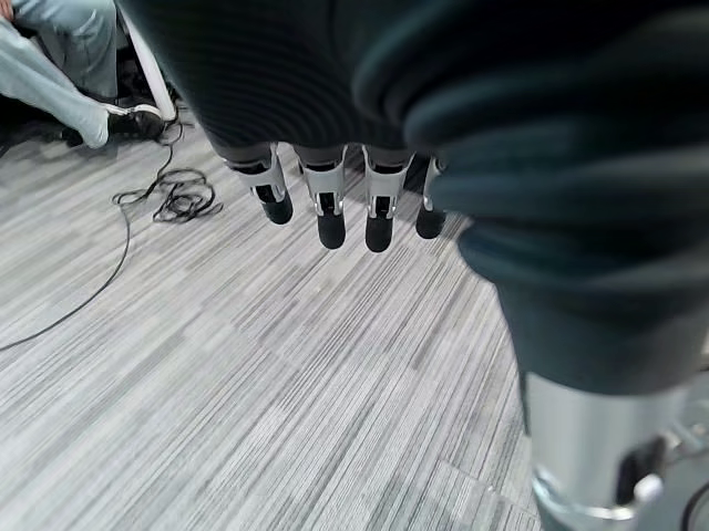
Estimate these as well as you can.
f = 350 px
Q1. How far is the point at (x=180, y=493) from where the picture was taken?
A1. 20.7 in

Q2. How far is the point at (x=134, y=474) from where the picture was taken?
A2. 21.1 in

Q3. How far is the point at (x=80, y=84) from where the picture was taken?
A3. 41.1 in

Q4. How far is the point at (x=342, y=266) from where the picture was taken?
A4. 32.6 in

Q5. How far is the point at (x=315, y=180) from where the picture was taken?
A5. 5.2 in

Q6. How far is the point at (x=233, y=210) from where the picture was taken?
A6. 35.8 in

